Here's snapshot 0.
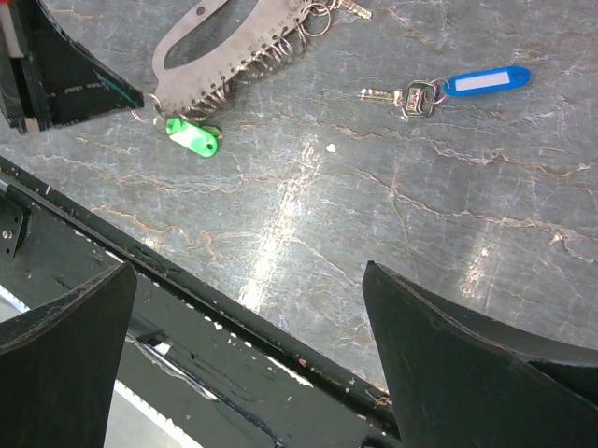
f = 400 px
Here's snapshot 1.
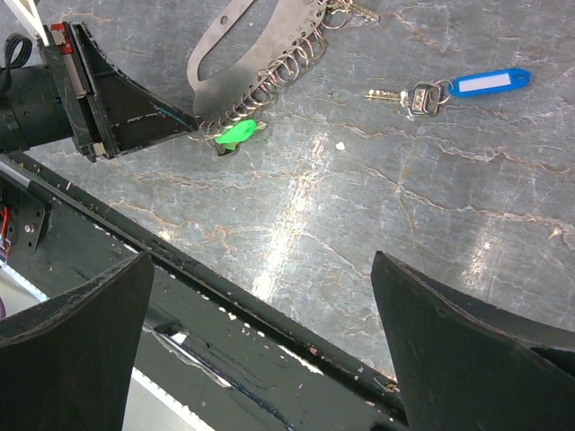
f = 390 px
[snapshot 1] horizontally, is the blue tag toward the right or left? Right.
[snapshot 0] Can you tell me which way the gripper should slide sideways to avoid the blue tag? Left.
